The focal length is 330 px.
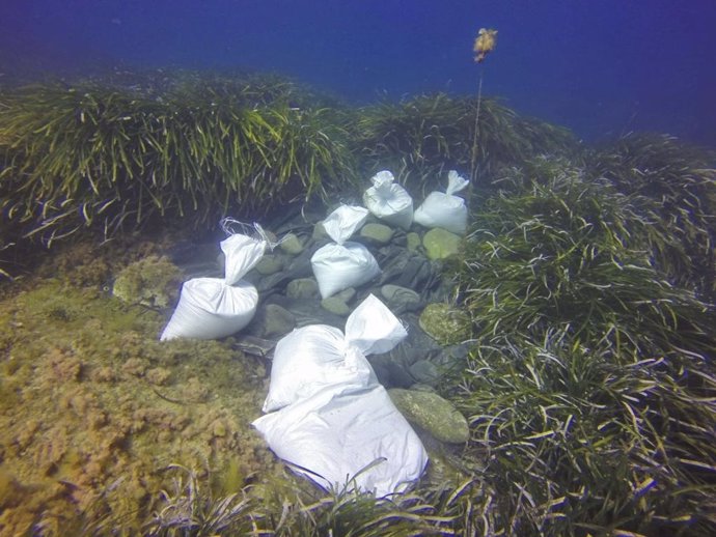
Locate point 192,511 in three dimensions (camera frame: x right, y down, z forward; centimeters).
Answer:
(-74, 109, 149)

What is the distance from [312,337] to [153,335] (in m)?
1.41

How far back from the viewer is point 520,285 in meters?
2.97

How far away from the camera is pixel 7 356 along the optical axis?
2.06 meters

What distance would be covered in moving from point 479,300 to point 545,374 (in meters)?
0.92

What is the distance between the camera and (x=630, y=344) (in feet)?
8.29

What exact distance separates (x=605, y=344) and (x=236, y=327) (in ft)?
9.81

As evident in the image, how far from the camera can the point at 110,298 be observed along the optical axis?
3070mm

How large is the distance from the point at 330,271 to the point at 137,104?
2.69 m

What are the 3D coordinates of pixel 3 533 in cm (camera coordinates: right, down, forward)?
(-135, 101, 126)

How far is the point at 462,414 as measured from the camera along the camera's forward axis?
2600 mm

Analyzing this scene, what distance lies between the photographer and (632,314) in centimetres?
263

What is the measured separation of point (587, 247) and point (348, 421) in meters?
2.66

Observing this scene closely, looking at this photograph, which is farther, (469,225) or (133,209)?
(469,225)

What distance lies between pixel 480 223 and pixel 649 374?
2.29 meters

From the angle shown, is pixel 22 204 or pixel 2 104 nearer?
pixel 22 204

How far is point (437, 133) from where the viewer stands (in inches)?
188

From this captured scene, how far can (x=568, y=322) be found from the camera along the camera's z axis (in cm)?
265

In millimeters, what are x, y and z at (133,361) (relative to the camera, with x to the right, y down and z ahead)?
(-1499, 620, 2207)

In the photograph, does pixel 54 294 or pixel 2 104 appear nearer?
pixel 54 294

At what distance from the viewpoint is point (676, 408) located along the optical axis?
2.16m

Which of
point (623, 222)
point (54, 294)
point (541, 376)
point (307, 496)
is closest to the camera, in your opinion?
point (307, 496)

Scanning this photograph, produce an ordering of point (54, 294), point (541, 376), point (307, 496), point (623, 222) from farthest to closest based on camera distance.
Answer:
point (623, 222) > point (54, 294) > point (541, 376) > point (307, 496)
